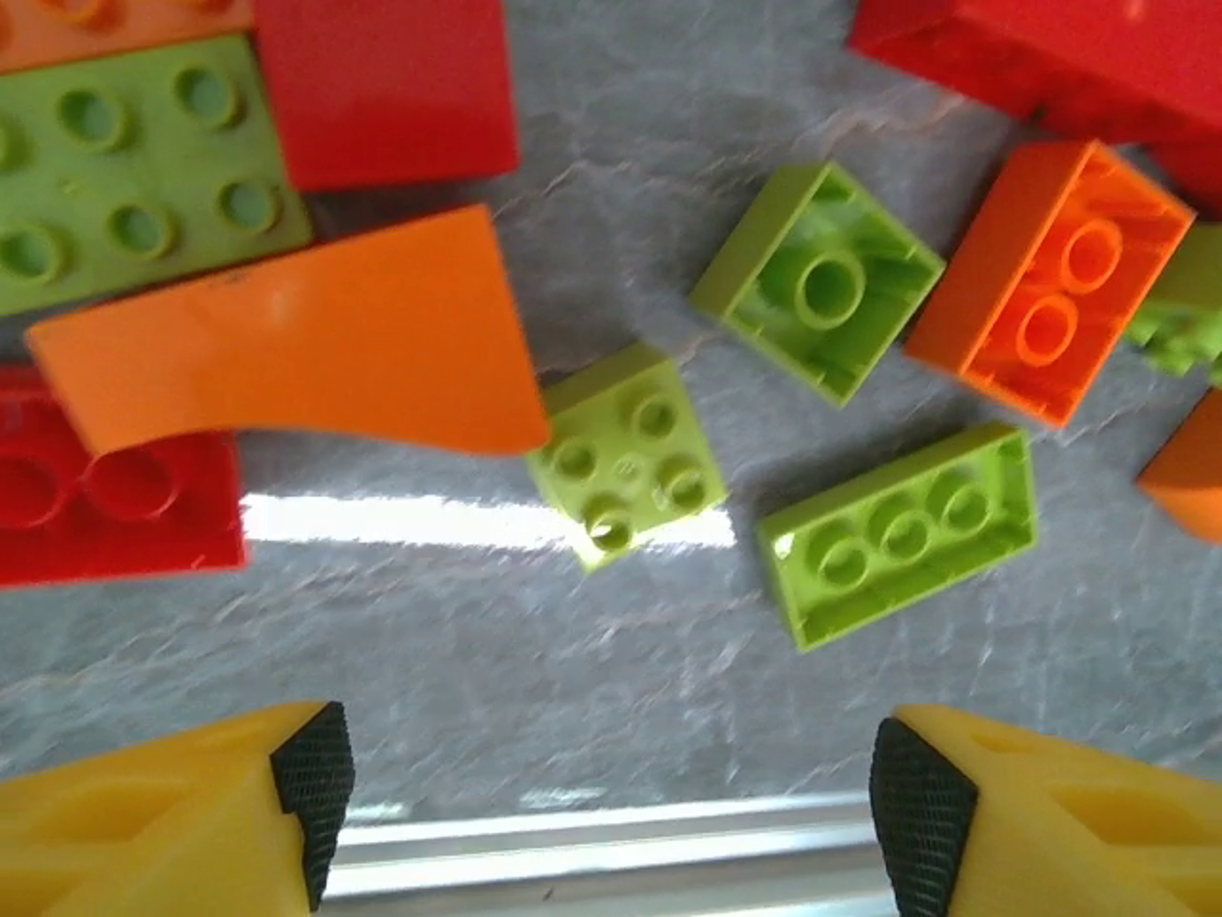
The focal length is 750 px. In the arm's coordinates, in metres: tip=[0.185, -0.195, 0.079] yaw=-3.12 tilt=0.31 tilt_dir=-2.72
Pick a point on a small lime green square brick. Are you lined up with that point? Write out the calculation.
Small lime green square brick: pixel (625, 467)
Where the gripper would land: (518, 521)
Error right in the picture ≈ 0.017 m
Error up in the picture ≈ 0.017 m
Picture right, in the arm's axes = (cos(yaw), sin(yaw)) = (cos(-3.12), sin(-3.12)) = (-1.000, -0.022)
Picture up, in the arm's axes = (-sin(yaw), cos(yaw)) = (0.022, -1.000)
Move = error right × picture right + error up × picture up = 0.017 × (-1.000, -0.022) + 0.017 × (0.022, -1.000) = (-0.017, -0.017) m
Target = tip + move = (0.185, -0.195) + (-0.017, -0.017) = (0.168, -0.212) m
Distance to move = √((-0.017)² + (-0.017)²) = 0.024 m
Lined up (within 0.02 m)? 0.024 ≥ 0.02, so no
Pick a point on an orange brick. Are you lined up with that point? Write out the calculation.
Orange brick: pixel (1072, 237)
Where the gripper would land: (518, 521)
Error right in the picture ≈ 0.105 m
Error up in the picture ≈ 0.056 m
Picture right, in the arm's axes = (cos(yaw), sin(yaw)) = (cos(-3.12), sin(-3.12)) = (-1.000, -0.022)
Picture up, in the arm's axes = (-sin(yaw), cos(yaw)) = (0.022, -1.000)
Move = error right × picture right + error up × picture up = 0.105 × (-1.000, -0.022) + 0.056 × (0.022, -1.000) = (-0.104, -0.058) m
Target = tip + move = (0.185, -0.195) + (-0.104, -0.058) = (0.081, -0.253) m
Distance to move = √((-0.104)² + (-0.058)²) = 0.119 m
Lined up (within 0.02 m)? 0.119 ≥ 0.02, so no
